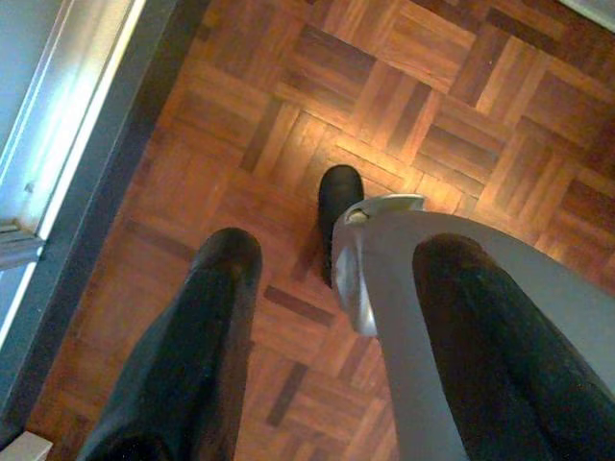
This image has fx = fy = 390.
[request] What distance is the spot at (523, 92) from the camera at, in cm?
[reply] 60.3cm
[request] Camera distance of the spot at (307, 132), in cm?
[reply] 60.3cm
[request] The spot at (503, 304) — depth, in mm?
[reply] 69mm
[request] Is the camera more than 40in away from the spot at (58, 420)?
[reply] No
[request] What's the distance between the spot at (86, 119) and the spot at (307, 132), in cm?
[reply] 30.2cm
